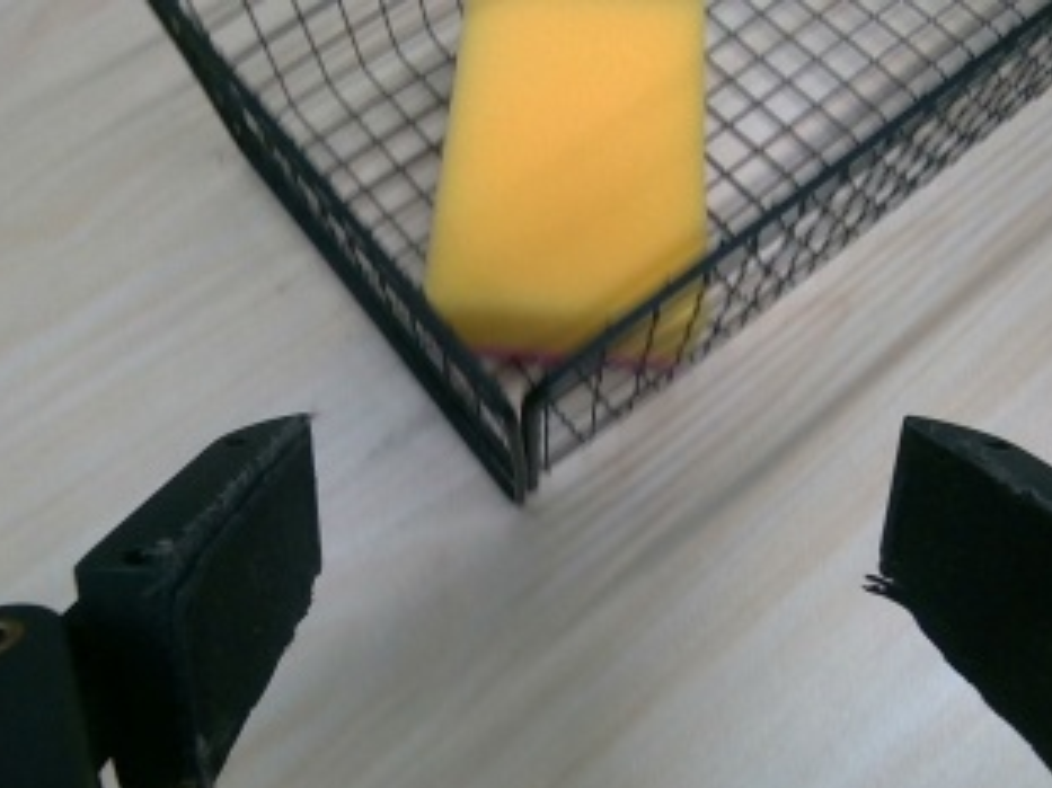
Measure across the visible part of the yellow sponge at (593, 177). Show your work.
Real size ≈ 6.6 cm
Edges: (441, 177), (701, 177)
Size in the image = 701 − 441 = 260 px
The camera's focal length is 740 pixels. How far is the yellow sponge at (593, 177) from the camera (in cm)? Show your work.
Depth = focal length × real size ÷ size in the image = 740 × 6.6 ÷ 260 = 18.8 cm
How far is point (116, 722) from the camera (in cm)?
6.5
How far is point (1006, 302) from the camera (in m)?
0.210
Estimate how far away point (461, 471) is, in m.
0.200
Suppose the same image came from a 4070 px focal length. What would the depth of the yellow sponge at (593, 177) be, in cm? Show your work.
Depth = focal length × real size ÷ size in the image = 4070 × 6.6 ÷ 260 = 103.3 cm
